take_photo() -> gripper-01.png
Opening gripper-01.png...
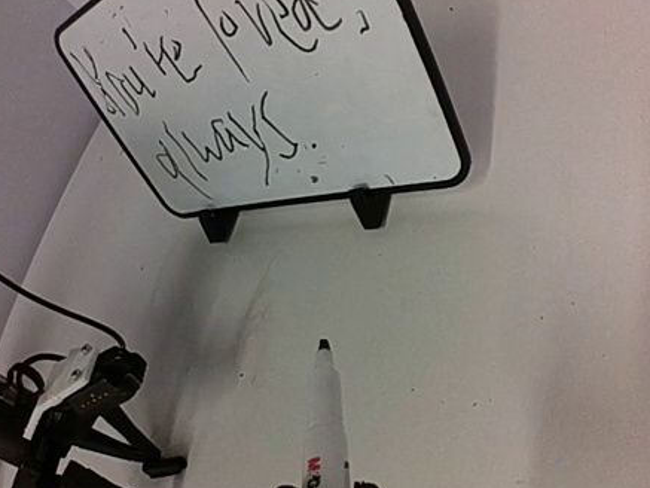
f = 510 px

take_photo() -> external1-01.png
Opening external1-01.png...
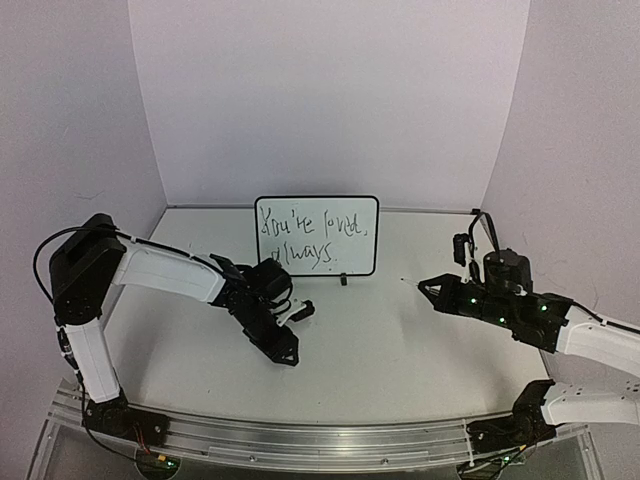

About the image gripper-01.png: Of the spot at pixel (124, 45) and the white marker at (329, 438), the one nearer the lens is the white marker at (329, 438).
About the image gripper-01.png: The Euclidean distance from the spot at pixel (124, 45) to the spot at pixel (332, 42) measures 0.174 m.
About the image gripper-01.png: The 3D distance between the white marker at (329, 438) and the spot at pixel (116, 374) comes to 0.219 m.
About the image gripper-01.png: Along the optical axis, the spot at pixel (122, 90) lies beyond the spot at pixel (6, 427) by 0.100 m.
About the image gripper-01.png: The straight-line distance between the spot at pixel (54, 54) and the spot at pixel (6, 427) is 0.711 m.
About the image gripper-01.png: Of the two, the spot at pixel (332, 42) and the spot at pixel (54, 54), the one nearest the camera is the spot at pixel (332, 42).
